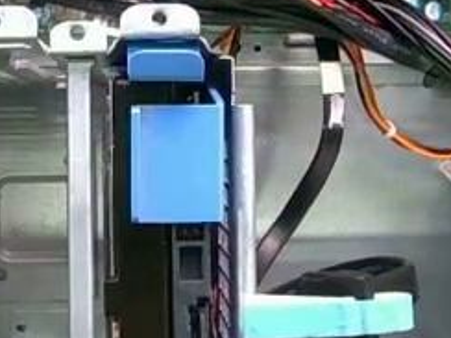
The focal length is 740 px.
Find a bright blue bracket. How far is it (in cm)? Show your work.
Location: (272, 316)
Endpoints: (241, 317), (413, 315)
Size in the image = √((413 − 241)² + (317 − 315)²) = 172 px
Actual size ≈ 3.2 cm
Distance from the camera = focal length × actual size / size in the image = 740 × 3.2 / 172 = 13.8 cm
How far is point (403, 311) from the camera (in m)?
0.132
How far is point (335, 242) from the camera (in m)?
0.322
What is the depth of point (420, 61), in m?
0.252
